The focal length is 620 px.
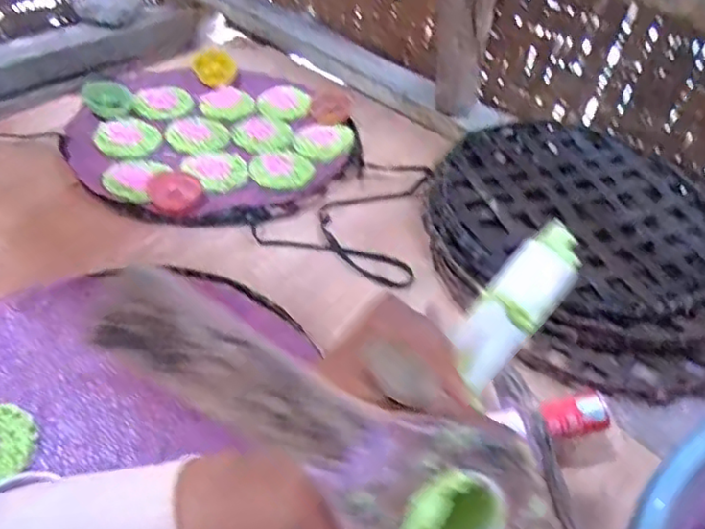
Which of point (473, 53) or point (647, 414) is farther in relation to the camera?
point (473, 53)

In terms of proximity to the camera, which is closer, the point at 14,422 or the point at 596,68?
the point at 14,422

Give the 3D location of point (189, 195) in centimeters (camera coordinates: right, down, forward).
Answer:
(-19.6, -8.3, 75.5)

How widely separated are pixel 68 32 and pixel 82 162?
64.1 cm

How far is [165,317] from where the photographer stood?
165 millimetres

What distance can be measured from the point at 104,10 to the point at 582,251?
1.149 meters

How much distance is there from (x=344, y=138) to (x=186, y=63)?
0.320 metres

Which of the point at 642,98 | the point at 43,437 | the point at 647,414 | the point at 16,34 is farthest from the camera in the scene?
the point at 16,34

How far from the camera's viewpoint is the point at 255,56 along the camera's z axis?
1.128 metres

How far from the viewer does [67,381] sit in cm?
56.6

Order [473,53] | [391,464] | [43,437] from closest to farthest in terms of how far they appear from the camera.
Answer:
[391,464] → [43,437] → [473,53]

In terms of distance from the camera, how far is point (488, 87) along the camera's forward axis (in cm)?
102.9

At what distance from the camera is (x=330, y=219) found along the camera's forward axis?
759 mm

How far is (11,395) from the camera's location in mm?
550

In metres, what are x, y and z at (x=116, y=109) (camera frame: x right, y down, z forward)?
(-0.315, -0.207, 0.843)

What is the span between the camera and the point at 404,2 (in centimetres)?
108.4

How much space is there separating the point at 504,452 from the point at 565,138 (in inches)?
29.55

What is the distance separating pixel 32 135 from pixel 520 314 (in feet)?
2.456

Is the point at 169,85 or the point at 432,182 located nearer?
the point at 432,182

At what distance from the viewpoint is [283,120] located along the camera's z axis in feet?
2.919

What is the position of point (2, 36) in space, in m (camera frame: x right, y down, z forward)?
(-0.686, -0.446, 1.240)

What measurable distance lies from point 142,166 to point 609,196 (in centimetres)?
59.6

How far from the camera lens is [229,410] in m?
0.178
